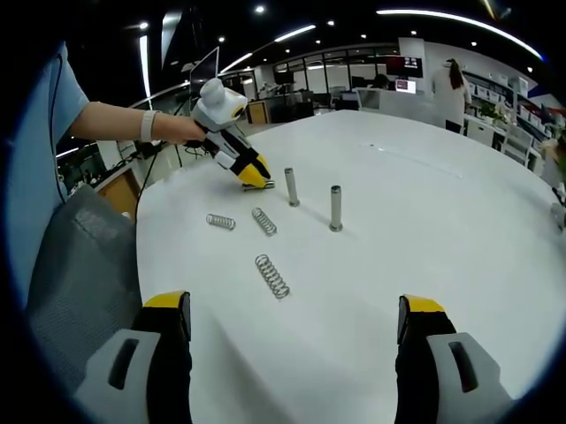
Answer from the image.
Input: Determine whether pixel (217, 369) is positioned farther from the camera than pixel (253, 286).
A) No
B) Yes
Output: A)
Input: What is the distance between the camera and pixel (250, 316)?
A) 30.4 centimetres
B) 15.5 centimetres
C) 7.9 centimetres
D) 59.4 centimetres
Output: B)
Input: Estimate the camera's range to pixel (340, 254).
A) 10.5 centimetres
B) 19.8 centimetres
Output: B)
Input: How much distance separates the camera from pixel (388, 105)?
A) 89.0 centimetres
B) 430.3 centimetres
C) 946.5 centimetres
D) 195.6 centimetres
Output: A)
